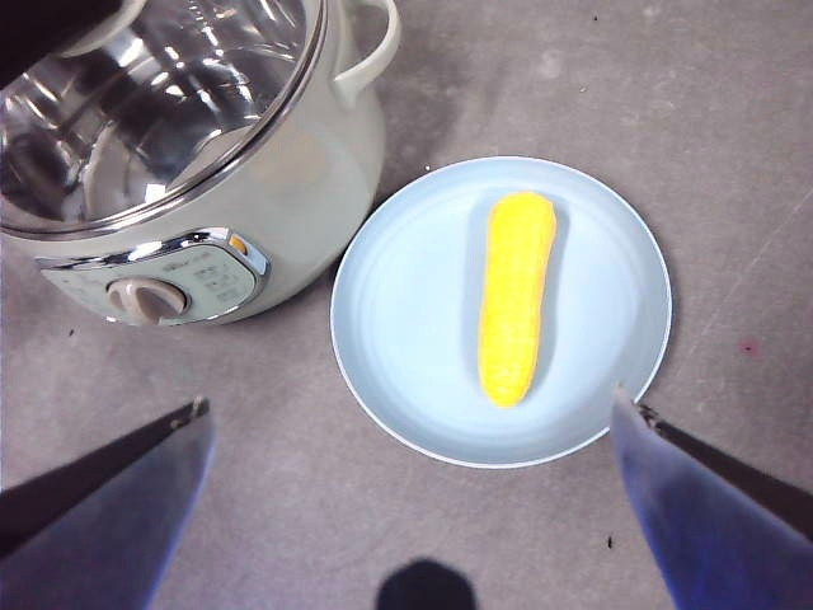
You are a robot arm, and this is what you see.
In real life, the corn is about 13.1 cm long.
The span of the corn from edge to edge is 3.4 cm.
The distance between the lens and the plate is 36.9 cm.
